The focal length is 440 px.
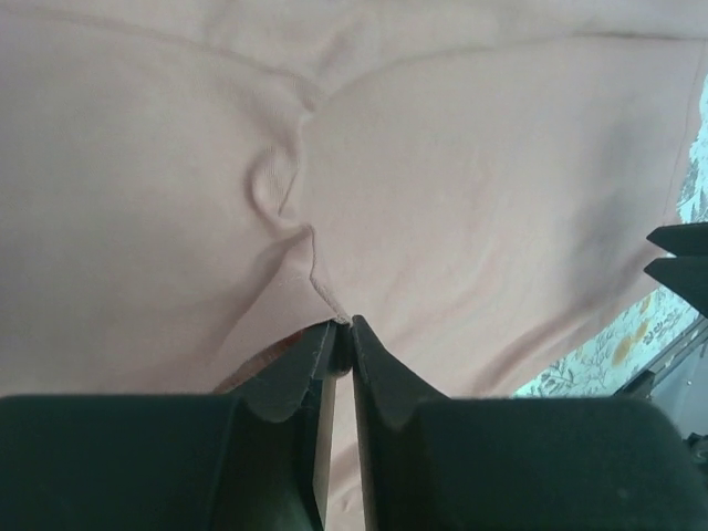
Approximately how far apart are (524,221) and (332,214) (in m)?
0.15

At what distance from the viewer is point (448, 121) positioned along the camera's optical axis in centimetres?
21.4

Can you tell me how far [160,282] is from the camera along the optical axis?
0.16m

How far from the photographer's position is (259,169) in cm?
16.6

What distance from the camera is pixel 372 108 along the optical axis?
0.19m

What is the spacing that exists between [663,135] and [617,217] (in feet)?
0.26

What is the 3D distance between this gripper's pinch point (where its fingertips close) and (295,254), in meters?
0.05

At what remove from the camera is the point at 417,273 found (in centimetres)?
23.6

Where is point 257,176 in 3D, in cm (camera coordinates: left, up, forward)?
(3.4, 3.6, 16.6)

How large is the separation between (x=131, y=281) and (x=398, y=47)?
0.14 metres

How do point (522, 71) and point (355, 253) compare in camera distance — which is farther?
point (522, 71)

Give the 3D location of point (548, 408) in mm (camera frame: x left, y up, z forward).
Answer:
(-15, -11, 33)

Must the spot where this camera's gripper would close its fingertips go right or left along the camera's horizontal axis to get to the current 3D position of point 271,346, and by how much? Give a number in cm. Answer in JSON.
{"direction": "left", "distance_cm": 2.8}

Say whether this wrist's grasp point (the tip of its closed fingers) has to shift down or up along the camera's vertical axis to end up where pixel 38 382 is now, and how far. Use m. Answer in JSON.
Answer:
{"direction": "down", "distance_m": 0.020}

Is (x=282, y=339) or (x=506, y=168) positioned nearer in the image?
(x=282, y=339)

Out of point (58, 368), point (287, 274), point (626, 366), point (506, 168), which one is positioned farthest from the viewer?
point (626, 366)

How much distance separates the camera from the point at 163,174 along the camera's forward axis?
0.15 m

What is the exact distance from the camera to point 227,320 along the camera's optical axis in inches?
7.11

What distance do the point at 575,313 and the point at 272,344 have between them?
0.30 metres

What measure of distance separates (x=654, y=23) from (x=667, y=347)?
1.467 feet

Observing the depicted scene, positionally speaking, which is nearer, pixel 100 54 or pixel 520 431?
pixel 520 431

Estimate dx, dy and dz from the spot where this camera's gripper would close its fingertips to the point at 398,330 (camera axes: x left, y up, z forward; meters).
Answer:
(-0.031, -0.016, 0.093)

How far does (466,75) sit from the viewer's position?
211mm

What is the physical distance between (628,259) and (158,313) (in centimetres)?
41.1

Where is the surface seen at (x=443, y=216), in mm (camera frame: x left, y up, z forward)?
(-52, 29, 233)

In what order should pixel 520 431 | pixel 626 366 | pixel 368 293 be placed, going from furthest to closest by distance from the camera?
1. pixel 626 366
2. pixel 368 293
3. pixel 520 431

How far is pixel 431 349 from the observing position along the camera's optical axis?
0.880 ft
